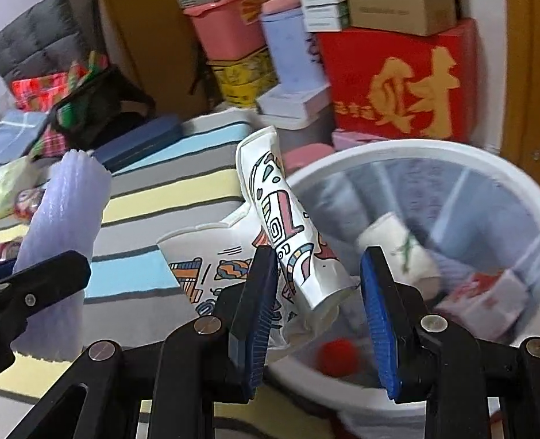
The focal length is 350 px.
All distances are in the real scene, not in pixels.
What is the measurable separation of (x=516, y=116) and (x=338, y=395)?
86.0cm

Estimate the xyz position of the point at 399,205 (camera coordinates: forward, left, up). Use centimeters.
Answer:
(33.8, -12.9, 1.2)

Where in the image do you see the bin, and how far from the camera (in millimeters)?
[438, 147], 284 millimeters

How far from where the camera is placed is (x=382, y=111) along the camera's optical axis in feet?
2.83

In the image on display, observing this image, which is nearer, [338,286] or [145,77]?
[338,286]

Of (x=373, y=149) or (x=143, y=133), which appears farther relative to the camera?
(x=143, y=133)

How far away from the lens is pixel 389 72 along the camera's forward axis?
0.76m

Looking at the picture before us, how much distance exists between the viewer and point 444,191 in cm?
30.2

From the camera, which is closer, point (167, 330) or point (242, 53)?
point (167, 330)

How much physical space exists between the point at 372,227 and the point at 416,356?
272 mm

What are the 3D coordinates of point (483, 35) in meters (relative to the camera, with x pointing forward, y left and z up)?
(0.653, -0.512, 0.435)

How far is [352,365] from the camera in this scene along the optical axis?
0.24 meters

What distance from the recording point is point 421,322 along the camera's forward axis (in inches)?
2.99

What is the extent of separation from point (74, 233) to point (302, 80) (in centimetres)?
93.9

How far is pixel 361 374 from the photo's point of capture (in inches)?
9.90

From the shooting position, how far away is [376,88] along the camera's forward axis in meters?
0.82

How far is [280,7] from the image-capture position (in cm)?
85.0
